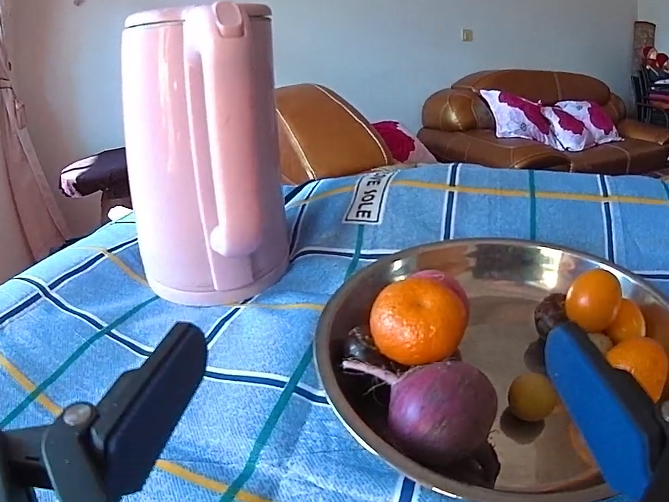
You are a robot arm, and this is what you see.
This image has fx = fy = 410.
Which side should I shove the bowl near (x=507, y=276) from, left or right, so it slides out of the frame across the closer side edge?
left

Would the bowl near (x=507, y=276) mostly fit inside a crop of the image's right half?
yes

